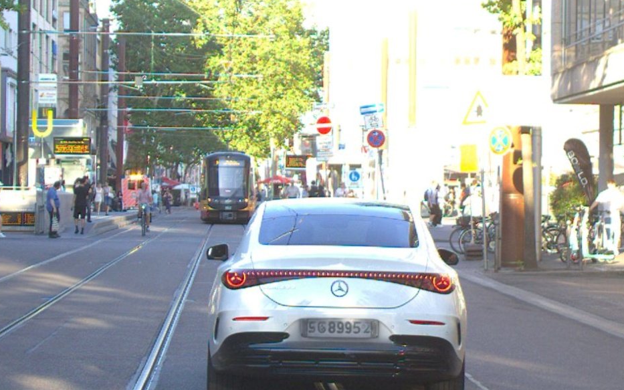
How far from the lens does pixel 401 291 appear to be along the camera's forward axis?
15.1m

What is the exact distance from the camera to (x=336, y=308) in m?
15.0

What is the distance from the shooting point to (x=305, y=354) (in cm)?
1498

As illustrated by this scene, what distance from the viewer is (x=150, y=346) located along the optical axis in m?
22.0

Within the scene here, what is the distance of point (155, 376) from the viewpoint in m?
18.9

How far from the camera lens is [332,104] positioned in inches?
2803

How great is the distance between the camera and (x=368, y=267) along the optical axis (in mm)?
15143

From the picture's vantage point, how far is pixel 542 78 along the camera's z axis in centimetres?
4525

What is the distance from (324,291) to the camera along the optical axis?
1505 centimetres
